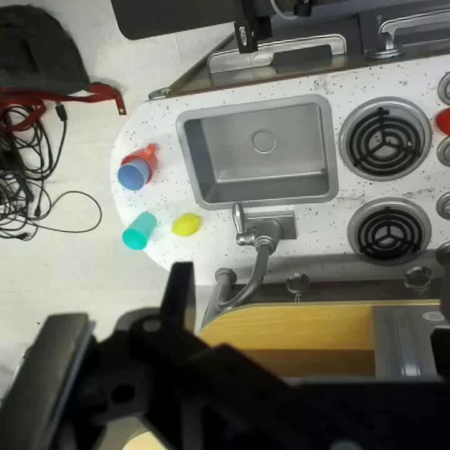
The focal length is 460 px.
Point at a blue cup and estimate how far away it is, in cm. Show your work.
Location: (137, 232)
Edge pixels: (130, 248), (147, 212)
Apparent size = sqrt((147 - 130)^2 + (248 - 212)^2) = 40 px
Real size ≈ 7.5 cm
Distance from the camera = focal length * real size / apparent size = 460 * 7.5 / 40 = 86.2 cm
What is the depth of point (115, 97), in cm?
133.6
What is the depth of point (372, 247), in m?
0.787
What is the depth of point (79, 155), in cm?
148.1
